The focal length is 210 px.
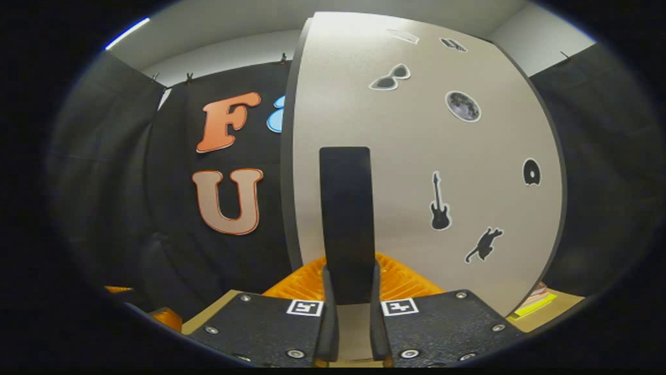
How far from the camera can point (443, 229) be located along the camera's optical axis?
150mm

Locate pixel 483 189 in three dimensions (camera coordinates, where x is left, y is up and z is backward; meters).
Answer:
(-0.137, -0.004, -0.152)

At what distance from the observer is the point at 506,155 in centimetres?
15.4

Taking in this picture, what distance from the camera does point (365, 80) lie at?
161mm

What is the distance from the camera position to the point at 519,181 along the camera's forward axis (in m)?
0.152

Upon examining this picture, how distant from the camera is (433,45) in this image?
17.2 centimetres

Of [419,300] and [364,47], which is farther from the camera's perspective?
[364,47]

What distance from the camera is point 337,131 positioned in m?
0.155

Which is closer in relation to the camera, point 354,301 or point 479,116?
point 354,301

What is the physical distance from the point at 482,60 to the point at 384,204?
26.1cm

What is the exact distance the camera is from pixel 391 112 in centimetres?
15.7

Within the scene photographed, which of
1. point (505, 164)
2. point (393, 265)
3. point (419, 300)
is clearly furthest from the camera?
point (505, 164)

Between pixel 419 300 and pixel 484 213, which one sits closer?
pixel 419 300

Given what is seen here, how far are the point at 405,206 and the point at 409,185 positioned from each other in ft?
0.061

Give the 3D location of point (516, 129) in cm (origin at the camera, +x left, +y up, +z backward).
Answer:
(-20.6, 7.1, -15.6)

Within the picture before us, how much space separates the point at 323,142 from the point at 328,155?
0.035 metres

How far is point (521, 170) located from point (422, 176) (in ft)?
0.430

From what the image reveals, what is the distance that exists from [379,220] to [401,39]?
23.1cm

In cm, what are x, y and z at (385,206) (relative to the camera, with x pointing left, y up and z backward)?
(-3.9, -1.7, -15.0)

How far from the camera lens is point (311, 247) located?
0.475ft

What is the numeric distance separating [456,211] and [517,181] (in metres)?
0.093

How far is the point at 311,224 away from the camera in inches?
5.78

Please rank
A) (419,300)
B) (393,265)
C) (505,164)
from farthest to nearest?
1. (505,164)
2. (393,265)
3. (419,300)
